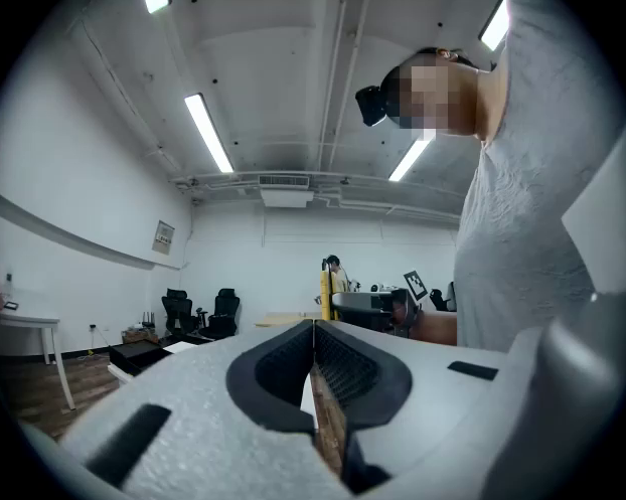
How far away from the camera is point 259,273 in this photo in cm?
282.7

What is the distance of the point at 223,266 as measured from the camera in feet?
9.12

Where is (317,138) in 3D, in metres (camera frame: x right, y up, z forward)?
(0.076, 1.803, 2.118)

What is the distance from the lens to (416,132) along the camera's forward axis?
6.413ft

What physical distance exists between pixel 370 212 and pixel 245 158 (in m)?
2.93

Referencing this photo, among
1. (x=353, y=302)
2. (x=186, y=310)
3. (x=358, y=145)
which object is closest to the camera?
(x=353, y=302)

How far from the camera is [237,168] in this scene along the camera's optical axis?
263.4 cm

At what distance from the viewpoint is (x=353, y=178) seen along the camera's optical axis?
9.901 ft

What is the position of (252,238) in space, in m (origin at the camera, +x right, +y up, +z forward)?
(-1.246, 0.225, 2.983)

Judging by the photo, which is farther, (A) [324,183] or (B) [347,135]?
(A) [324,183]

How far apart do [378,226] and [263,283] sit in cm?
279.9

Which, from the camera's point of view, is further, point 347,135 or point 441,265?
point 441,265

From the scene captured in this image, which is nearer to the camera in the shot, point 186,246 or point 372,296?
point 372,296

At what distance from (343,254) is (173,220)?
3518mm

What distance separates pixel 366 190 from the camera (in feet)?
10.78

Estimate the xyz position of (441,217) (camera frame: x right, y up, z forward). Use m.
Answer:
(3.430, 0.847, 3.318)

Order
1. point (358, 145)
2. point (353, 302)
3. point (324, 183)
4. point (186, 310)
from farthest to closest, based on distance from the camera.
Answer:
point (324, 183) > point (358, 145) > point (186, 310) > point (353, 302)

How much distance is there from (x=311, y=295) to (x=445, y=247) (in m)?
3.84

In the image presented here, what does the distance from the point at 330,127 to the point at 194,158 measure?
238.6 centimetres

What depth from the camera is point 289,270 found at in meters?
2.90

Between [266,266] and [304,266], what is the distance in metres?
0.75

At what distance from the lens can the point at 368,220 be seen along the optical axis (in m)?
3.36

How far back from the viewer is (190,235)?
9.282 ft
